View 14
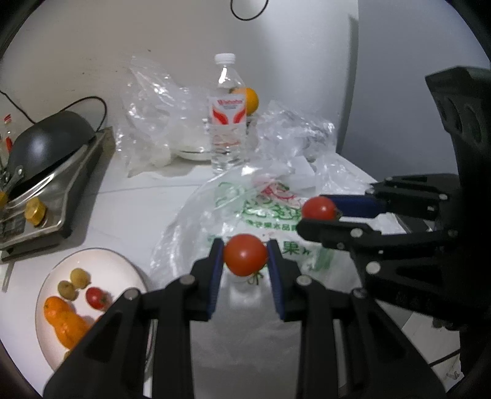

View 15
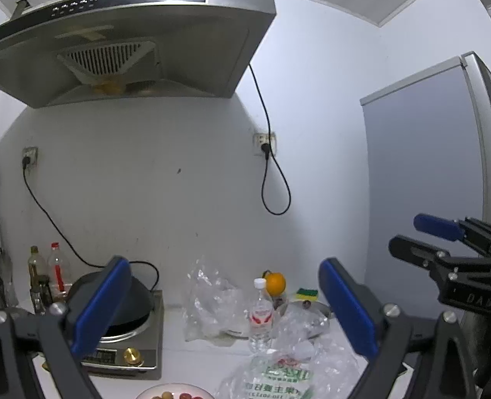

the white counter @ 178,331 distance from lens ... 26 in
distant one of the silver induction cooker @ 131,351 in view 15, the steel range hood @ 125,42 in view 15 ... the steel range hood
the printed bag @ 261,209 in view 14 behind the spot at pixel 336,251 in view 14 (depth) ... 2 in
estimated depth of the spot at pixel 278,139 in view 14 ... 11 in
